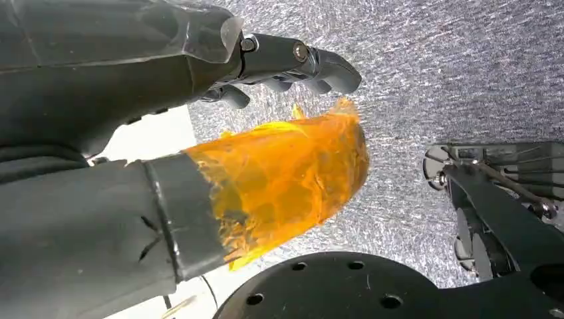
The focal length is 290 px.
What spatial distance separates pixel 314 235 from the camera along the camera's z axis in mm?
723

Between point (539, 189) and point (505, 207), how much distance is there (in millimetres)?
194

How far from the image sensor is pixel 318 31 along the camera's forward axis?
0.57 metres

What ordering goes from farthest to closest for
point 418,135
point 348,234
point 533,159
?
1. point 348,234
2. point 418,135
3. point 533,159

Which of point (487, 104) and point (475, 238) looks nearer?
point (475, 238)

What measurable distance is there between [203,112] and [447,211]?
0.72 m

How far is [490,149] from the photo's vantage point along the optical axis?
1.320ft

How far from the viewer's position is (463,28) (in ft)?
1.32

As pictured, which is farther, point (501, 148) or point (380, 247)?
point (380, 247)

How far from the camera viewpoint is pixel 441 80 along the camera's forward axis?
1.442 feet

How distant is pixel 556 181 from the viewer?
14.32 inches

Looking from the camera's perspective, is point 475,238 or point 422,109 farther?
point 422,109

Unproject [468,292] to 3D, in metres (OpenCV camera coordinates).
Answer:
(0.100, 0.070, 0.152)

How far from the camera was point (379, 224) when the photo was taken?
1.937 feet

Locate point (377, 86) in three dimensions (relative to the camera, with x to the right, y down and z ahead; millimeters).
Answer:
(172, -135, 516)

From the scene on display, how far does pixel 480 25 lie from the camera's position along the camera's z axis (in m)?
0.39

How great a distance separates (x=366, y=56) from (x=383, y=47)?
33mm

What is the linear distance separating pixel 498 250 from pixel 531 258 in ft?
0.11

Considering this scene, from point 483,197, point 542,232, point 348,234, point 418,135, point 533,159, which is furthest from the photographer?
point 348,234

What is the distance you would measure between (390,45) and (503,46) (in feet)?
0.52

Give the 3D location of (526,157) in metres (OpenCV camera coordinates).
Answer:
(0.323, -0.006, 0.377)

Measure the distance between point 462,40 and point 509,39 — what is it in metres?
0.06

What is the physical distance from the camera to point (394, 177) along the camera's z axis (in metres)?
0.54
